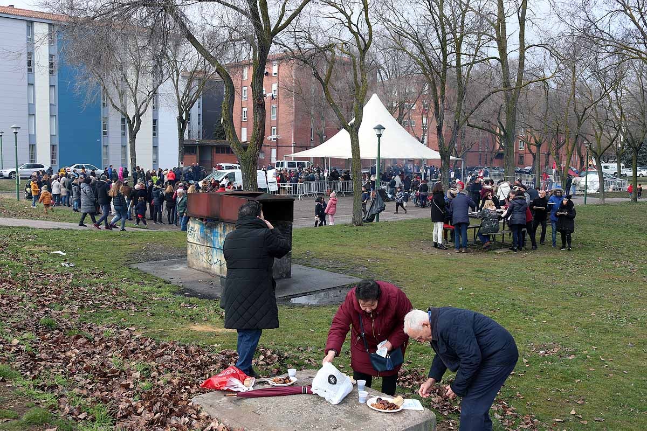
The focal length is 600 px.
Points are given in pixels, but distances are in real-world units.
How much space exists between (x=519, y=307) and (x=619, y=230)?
1205 centimetres

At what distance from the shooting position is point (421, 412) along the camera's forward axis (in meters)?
4.88

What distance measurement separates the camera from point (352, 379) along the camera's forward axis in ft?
17.5

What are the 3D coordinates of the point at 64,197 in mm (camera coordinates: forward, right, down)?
(28125, -12092, -845)

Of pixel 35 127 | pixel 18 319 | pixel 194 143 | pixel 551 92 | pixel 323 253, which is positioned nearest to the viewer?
pixel 18 319

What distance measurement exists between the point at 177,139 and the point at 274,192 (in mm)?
31725

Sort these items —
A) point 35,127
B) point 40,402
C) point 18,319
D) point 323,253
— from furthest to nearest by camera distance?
point 35,127
point 323,253
point 18,319
point 40,402

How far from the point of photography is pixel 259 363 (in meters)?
6.85

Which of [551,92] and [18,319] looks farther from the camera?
[551,92]

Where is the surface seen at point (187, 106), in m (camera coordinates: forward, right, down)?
(44.31, -9.99, -8.01)

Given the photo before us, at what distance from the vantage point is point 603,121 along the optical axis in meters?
39.5

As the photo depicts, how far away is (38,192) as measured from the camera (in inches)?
1113

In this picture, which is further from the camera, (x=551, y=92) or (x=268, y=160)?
(x=268, y=160)

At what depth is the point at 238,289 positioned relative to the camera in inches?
224

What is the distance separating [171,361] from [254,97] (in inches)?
349

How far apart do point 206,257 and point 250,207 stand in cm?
638

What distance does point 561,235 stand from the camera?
1836 cm

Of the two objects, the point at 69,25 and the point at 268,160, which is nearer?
the point at 69,25

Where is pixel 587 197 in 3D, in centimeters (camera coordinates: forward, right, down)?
(3859, 1694, -112)

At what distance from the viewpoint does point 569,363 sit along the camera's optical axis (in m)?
7.47

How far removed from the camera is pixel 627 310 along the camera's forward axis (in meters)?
10.2

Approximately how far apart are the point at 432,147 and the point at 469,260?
2568 inches

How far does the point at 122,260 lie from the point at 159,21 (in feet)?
17.6
